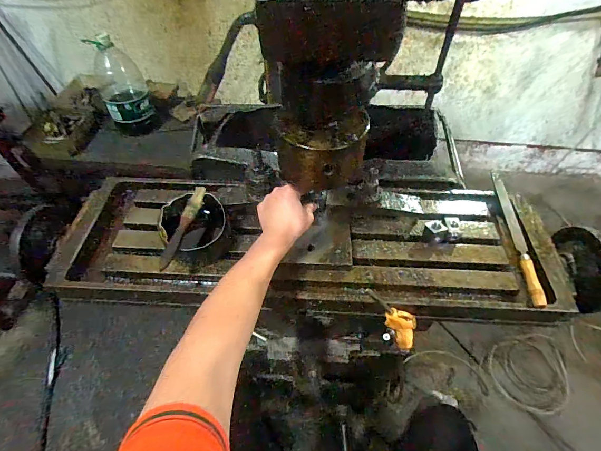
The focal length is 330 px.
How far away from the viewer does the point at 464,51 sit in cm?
147.6

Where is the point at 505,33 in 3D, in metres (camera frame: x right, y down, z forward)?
(0.862, -0.805, 1.383)

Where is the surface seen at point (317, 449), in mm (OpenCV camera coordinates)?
(29, 384, 565)

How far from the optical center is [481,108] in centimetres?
168.8

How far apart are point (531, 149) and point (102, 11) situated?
2.24m

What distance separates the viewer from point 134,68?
1.35 meters

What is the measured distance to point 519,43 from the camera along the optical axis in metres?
1.40

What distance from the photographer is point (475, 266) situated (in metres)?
0.54

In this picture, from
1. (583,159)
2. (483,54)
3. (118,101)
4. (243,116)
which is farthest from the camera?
(583,159)

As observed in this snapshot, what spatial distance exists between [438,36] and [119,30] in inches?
57.01

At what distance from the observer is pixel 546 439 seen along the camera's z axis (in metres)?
1.12

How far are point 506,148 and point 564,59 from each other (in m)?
0.52

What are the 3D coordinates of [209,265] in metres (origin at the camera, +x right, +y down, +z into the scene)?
(-0.147, 0.065, 0.530)

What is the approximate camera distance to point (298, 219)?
481mm

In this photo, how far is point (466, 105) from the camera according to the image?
66.54 inches

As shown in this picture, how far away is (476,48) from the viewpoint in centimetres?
145.2

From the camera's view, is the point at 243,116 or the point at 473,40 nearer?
the point at 243,116

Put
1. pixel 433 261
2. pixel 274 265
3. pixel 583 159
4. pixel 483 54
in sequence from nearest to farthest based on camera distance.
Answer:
1. pixel 274 265
2. pixel 433 261
3. pixel 483 54
4. pixel 583 159

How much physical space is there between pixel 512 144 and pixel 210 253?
6.243 ft

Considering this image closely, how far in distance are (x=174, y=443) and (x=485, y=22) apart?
1.73 metres

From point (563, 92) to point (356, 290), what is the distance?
1.67m

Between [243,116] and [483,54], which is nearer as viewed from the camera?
[243,116]

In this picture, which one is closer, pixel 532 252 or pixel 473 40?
pixel 532 252
